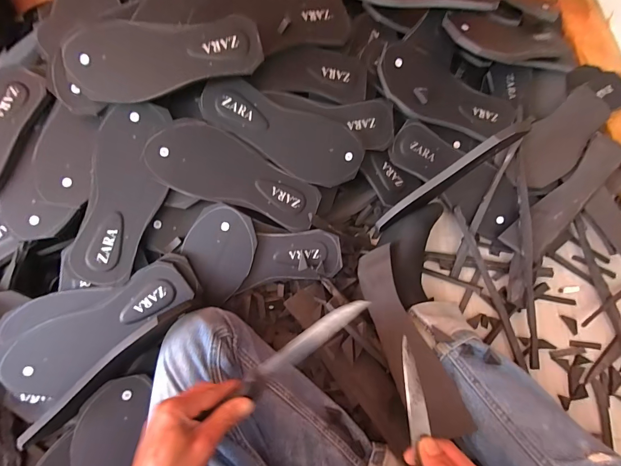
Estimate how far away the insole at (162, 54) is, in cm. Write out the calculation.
Endpoints: (63, 64), (263, 55)
True size ≈ 26.3 cm
Apparent size = √((263 − 63)² + (64 − 55)²) = 200 px
Focal length ≈ 330 px
Distance = focal length × true size ÷ apparent size = 330 × 26.3 ÷ 200 = 43.4 cm
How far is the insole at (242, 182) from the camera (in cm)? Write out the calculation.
Endpoints: (148, 140), (317, 207)
True size ≈ 26.5 cm
Apparent size = √((317 − 148)² + (207 − 140)²) = 182 px
Distance = focal length × true size ÷ apparent size = 330 × 26.5 ÷ 182 = 48.0 cm
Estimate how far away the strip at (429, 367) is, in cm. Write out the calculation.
Endpoints: (363, 255), (451, 439)
True size ≈ 28.0 cm
Apparent size = √((451 − 363)² + (439 − 255)²) = 204 px
Distance = focal length × true size ÷ apparent size = 330 × 28.0 ÷ 204 = 45.3 cm
